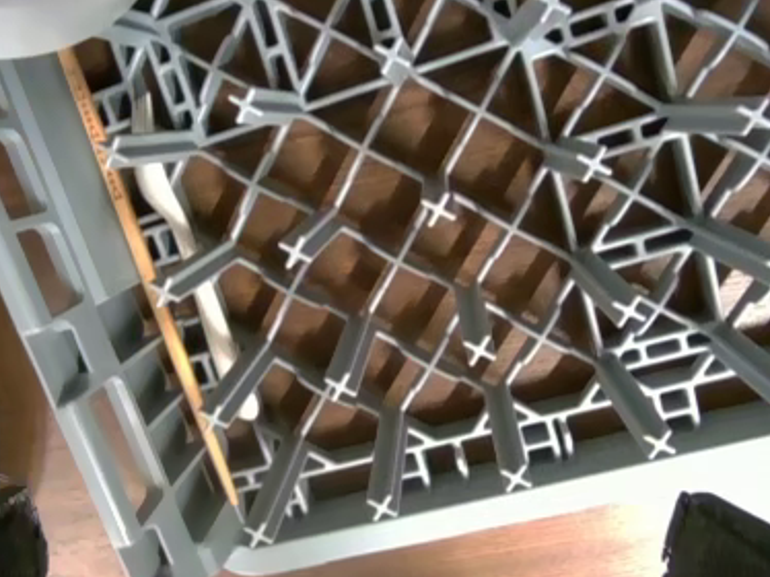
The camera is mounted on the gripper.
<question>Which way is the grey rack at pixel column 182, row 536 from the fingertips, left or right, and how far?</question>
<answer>8.1 cm left</answer>
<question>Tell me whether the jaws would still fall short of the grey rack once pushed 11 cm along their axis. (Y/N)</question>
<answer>Y</answer>
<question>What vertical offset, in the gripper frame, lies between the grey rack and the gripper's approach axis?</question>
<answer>16.3 cm down</answer>
